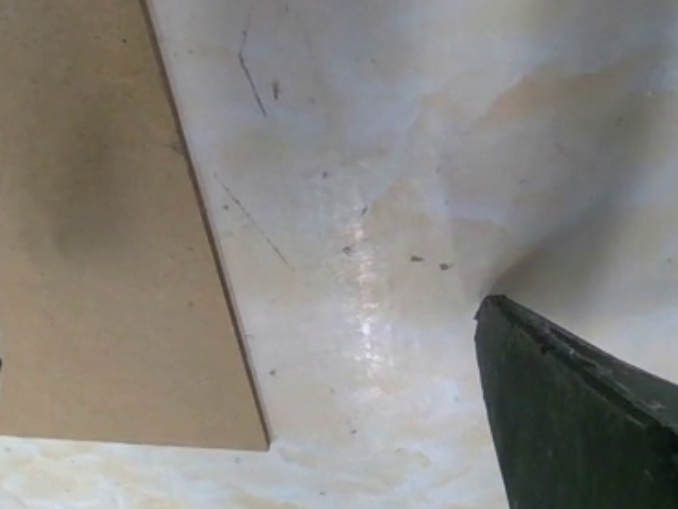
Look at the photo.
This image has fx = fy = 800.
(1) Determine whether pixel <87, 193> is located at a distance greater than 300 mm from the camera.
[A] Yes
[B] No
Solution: [B] No
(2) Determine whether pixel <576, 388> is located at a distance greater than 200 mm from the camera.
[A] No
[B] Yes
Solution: [A] No
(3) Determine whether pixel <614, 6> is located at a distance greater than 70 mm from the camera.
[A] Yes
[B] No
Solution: [A] Yes
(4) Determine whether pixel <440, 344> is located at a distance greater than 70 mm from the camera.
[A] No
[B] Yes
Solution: [B] Yes
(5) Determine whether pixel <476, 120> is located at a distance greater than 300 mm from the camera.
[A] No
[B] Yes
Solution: [A] No
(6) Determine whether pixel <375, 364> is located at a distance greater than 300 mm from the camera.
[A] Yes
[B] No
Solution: [B] No
